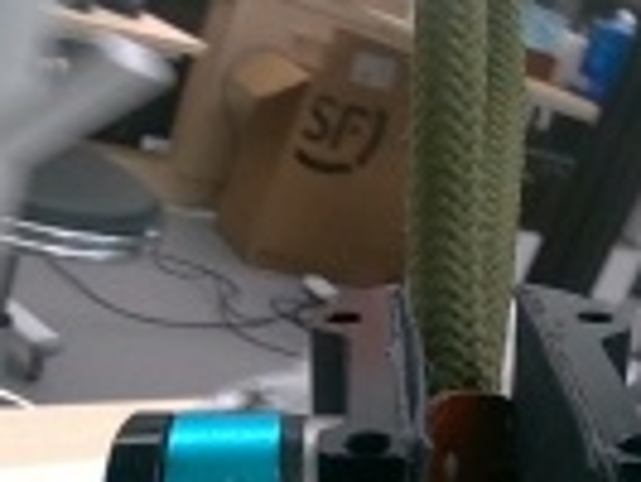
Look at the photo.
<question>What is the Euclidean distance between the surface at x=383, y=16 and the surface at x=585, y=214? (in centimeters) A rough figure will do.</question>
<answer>About 129 centimeters.</answer>
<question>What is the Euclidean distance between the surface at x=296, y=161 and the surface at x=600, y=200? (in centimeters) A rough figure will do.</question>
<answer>About 132 centimeters.</answer>
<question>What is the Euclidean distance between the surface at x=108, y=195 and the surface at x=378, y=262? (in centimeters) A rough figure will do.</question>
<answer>About 176 centimeters.</answer>
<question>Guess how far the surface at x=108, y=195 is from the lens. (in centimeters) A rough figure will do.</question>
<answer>About 122 centimeters.</answer>
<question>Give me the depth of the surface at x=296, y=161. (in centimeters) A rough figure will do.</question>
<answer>About 276 centimeters.</answer>
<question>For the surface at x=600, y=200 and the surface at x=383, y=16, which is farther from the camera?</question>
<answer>The surface at x=383, y=16.</answer>
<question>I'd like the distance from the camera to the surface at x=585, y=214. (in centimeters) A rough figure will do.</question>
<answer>About 154 centimeters.</answer>
